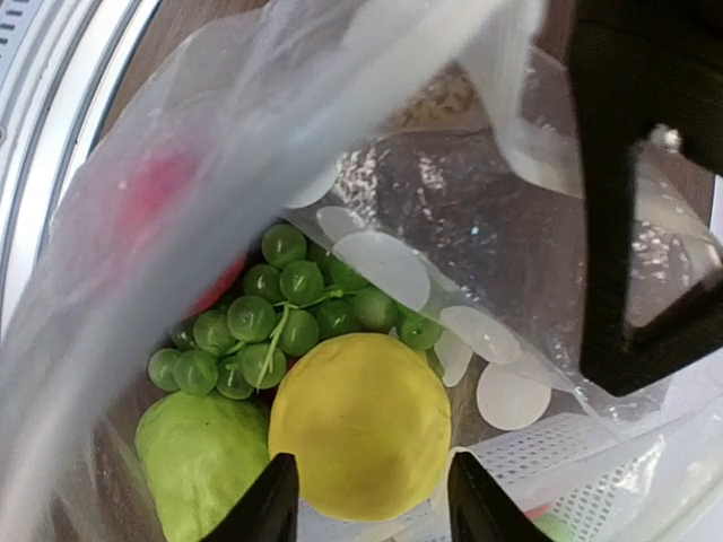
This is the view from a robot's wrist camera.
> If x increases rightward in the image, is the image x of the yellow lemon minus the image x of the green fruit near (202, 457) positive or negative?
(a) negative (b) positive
b
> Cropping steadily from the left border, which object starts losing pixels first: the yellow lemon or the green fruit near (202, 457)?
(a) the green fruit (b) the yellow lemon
a
